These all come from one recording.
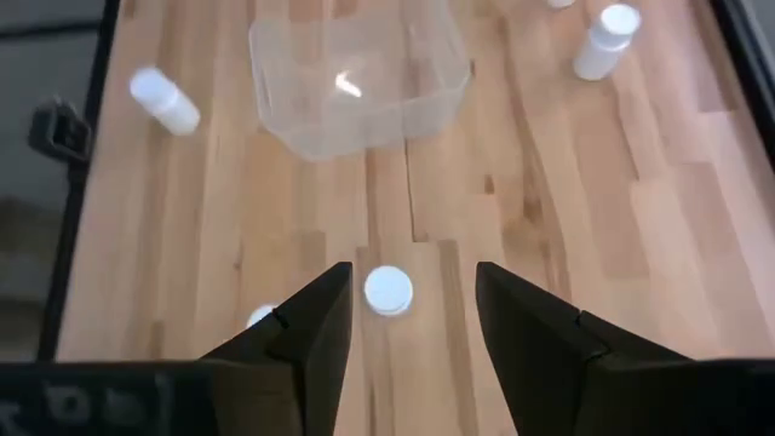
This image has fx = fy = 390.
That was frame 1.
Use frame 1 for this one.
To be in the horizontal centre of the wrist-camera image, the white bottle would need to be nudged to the left.
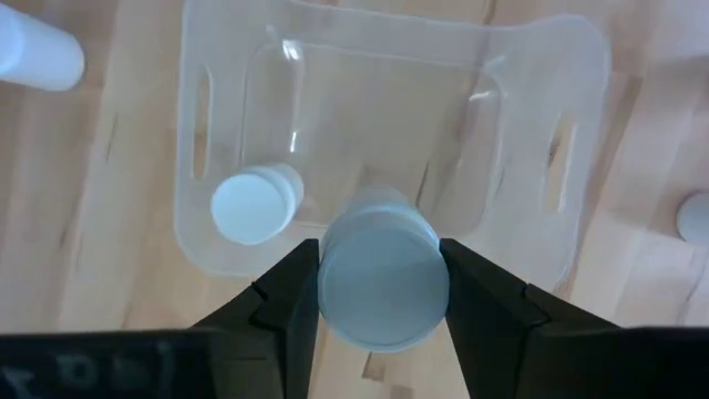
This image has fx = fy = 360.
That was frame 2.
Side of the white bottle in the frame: left.
